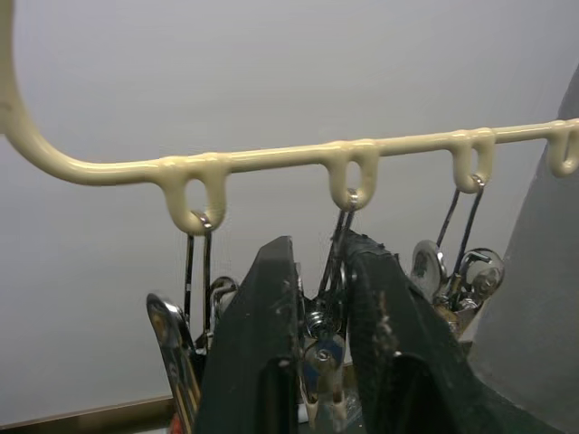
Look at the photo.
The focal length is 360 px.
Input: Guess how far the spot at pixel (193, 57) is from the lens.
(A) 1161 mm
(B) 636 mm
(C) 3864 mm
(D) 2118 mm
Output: (B)
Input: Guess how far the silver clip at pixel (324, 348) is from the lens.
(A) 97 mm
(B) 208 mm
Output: (A)
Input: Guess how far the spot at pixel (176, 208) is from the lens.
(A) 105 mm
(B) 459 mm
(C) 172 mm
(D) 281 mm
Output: (A)
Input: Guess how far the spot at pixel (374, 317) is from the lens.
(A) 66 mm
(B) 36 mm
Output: (A)
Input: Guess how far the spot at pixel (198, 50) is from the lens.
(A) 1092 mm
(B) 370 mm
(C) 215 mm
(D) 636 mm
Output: (D)
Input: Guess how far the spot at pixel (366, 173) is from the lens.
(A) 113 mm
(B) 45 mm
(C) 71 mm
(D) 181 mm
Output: (A)
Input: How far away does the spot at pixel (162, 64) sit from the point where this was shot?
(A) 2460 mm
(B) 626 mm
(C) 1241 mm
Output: (B)
